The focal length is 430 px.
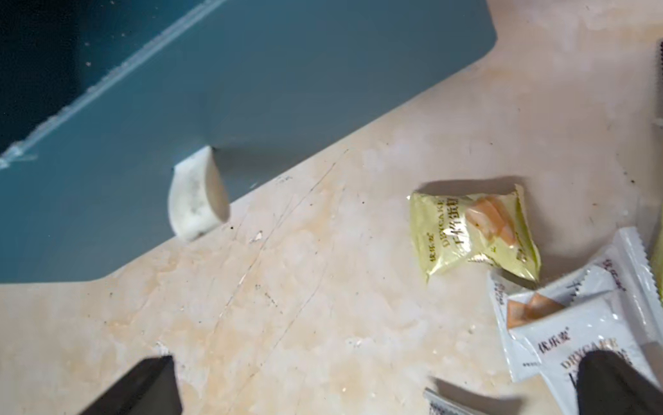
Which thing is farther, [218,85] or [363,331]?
[363,331]

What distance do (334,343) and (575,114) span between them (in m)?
0.21

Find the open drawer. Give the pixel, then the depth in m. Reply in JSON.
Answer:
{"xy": [218, 82], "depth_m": 0.110}

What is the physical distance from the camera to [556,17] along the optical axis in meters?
0.26

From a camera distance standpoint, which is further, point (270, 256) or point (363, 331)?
point (270, 256)

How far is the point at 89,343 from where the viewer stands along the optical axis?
42.8 cm

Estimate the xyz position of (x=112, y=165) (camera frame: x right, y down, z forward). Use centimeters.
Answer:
(-6.2, -1.2, 13.0)

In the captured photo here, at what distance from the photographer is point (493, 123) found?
0.27m

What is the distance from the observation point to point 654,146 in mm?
226

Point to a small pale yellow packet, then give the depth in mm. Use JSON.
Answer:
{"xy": [480, 230], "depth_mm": 242}

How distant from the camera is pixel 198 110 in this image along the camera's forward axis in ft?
0.39

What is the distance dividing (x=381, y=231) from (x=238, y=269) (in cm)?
12.5

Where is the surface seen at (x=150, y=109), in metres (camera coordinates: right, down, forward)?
(-0.045, -0.024, 0.112)

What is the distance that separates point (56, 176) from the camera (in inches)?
4.97

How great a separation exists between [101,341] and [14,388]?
0.393 ft

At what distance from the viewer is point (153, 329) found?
392mm

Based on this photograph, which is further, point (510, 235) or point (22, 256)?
point (510, 235)

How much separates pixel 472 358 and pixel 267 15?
22.9cm

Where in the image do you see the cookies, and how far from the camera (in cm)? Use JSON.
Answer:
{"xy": [579, 318], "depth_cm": 20.5}

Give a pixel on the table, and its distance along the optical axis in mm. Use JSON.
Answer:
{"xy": [318, 330], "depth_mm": 315}

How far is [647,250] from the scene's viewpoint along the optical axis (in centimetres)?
22.5
